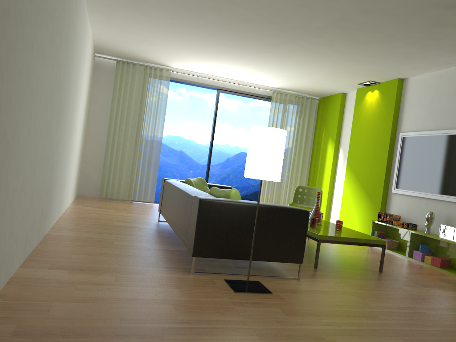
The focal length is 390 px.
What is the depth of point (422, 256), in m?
5.141
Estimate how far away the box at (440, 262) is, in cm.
490.2
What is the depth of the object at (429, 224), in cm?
519.7
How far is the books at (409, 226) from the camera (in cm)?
549.7
